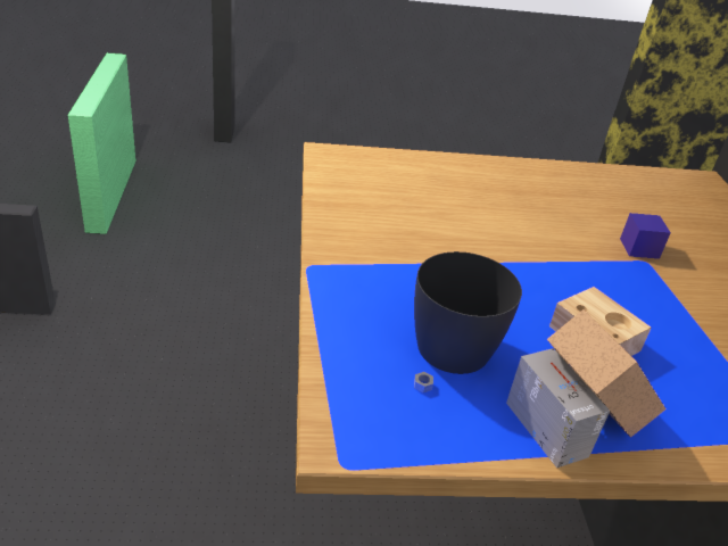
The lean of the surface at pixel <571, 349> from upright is 49 degrees.
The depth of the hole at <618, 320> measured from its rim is 0.4 in.
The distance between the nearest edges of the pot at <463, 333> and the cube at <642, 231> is 11.8 in.
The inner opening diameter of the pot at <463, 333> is 4.4 in.
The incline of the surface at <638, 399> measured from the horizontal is 90 degrees.
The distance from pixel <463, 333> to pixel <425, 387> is 2.8 in.
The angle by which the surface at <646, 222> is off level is 0 degrees.
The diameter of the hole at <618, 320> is 1.2 in.
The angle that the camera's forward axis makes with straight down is 54 degrees.
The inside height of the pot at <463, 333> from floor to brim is 3.4 in.
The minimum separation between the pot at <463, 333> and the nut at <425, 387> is 0.8 in.
